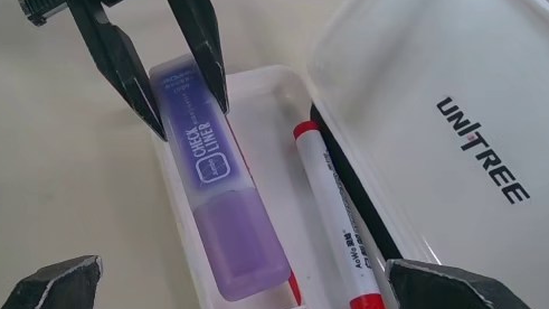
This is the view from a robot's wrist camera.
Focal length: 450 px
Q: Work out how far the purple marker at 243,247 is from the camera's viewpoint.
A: About 16 cm
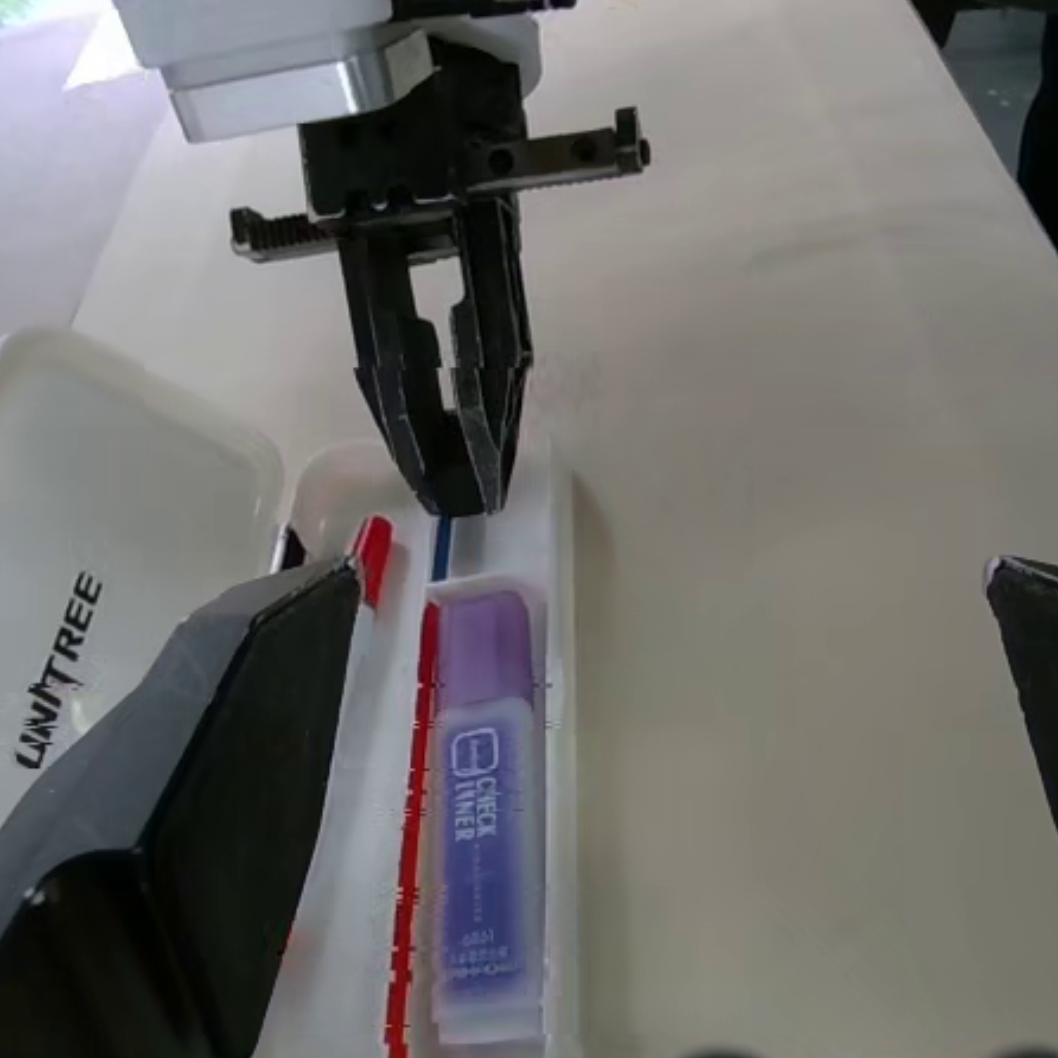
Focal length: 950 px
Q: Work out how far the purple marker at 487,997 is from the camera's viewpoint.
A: About 20 cm
